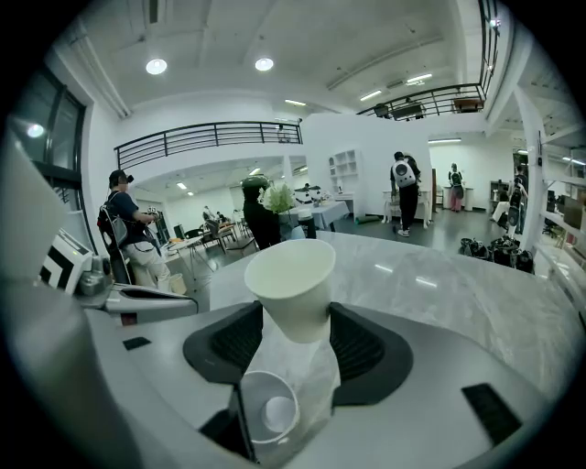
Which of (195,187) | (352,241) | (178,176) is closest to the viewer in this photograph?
(352,241)

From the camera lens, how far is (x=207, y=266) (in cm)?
260.3

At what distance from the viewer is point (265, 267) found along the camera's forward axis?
9.6 centimetres

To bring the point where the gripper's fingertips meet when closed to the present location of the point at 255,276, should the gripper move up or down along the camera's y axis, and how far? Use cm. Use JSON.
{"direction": "up", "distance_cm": 2.6}

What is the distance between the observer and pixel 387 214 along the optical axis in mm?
2872

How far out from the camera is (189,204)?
13.325ft

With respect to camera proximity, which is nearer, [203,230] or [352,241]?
[352,241]

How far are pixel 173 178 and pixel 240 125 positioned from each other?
8.600 ft

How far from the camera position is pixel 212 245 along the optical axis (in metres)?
3.978

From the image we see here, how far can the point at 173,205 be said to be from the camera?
3.790m

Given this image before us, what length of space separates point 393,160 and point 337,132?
5.901ft

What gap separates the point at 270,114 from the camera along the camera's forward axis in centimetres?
393.5

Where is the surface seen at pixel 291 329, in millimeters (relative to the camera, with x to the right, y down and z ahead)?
(-3, 68, 91)

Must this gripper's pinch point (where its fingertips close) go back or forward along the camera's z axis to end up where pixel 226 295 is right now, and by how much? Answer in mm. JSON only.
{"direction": "forward", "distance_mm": 275}

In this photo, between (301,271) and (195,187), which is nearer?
(301,271)

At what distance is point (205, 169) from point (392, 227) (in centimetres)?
511.7

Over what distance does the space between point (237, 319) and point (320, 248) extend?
6.9 cm

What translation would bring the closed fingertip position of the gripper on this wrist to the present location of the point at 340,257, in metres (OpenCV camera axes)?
(0.166, 0.023, 0.380)

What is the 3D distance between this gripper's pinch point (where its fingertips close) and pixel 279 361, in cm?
17.6

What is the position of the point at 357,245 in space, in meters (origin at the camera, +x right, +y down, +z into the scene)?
(0.254, 0.037, 0.545)

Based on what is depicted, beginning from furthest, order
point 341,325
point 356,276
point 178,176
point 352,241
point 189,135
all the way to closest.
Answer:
point 178,176 > point 189,135 > point 352,241 > point 356,276 > point 341,325

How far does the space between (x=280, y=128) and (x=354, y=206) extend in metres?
3.793

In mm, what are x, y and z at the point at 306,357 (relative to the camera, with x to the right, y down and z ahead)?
(17, 201, 187)

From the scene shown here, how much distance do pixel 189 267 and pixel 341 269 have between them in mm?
3376

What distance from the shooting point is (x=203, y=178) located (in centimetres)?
401.4

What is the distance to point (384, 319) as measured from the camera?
61 millimetres

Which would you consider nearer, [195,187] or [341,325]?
[341,325]
